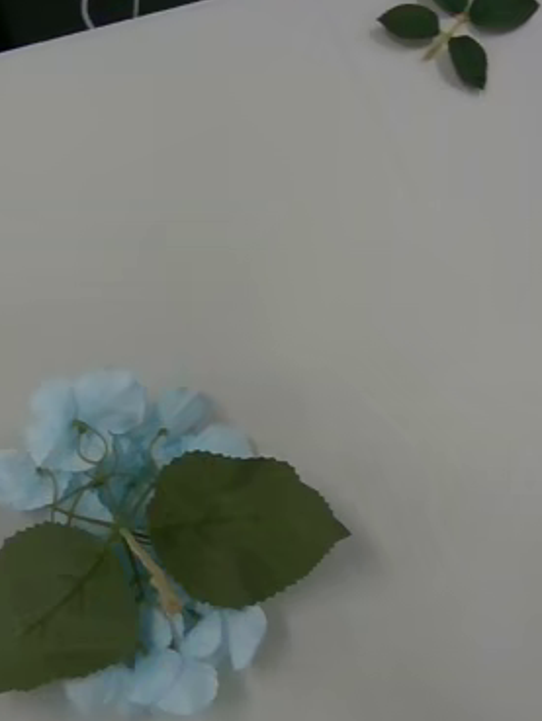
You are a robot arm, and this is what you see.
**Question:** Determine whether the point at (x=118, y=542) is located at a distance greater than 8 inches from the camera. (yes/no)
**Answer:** yes

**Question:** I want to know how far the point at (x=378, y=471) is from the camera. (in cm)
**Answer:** 46.5 centimeters

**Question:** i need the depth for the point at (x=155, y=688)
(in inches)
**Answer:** 15.3 inches

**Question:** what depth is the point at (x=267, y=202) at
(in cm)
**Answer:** 53.3 centimeters

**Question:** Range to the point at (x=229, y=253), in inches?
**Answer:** 20.3 inches

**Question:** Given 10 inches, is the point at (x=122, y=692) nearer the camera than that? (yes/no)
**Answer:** no

